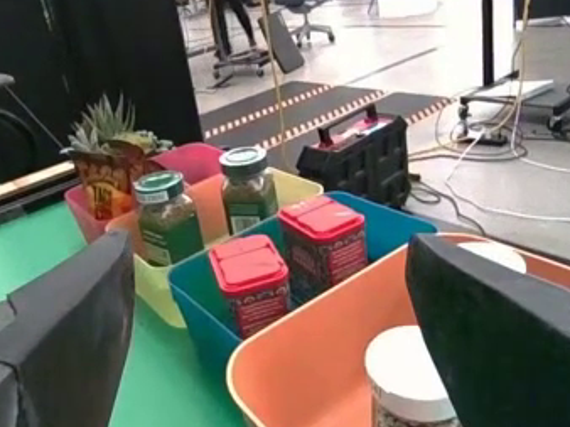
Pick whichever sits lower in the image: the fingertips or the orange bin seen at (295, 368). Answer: The orange bin seen at (295, 368)
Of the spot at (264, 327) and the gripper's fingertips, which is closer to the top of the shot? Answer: The gripper's fingertips
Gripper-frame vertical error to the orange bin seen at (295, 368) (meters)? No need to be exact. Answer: Down by 0.18 m
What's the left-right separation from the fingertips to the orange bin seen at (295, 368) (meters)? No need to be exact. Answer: Right by 0.03 m
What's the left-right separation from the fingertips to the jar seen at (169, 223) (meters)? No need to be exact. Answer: Left by 0.06 m
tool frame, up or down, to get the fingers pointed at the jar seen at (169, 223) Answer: Down
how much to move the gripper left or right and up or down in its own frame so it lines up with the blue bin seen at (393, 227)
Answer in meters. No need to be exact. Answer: Right by 0.13 m; down by 0.16 m
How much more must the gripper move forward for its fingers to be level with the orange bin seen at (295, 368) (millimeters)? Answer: 169 mm
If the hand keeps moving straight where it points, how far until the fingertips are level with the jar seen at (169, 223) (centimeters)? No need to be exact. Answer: 33 cm
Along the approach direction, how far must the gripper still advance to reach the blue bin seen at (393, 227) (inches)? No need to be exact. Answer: 12 in
